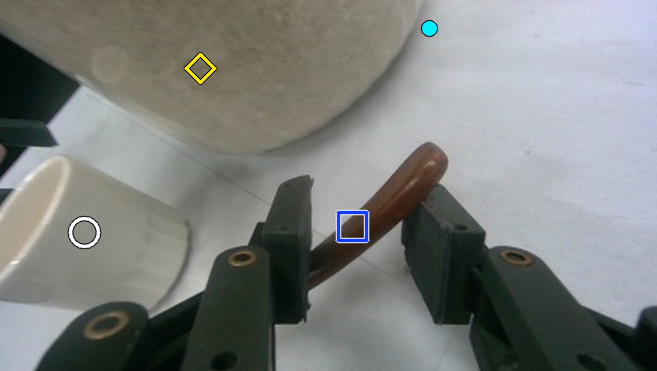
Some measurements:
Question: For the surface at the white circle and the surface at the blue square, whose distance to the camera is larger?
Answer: the surface at the white circle

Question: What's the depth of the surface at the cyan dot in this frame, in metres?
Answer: 0.166 m

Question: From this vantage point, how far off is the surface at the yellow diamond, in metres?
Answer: 0.114 m

